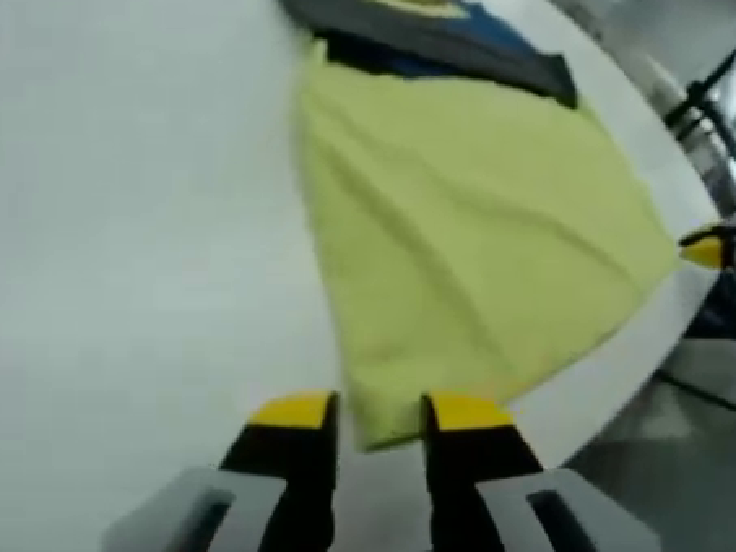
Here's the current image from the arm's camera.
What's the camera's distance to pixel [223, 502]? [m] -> 0.057
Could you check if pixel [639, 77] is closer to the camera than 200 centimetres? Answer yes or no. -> No
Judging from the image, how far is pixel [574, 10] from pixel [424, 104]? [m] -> 3.632
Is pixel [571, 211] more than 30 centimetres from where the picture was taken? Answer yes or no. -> No
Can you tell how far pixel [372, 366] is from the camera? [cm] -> 13.6
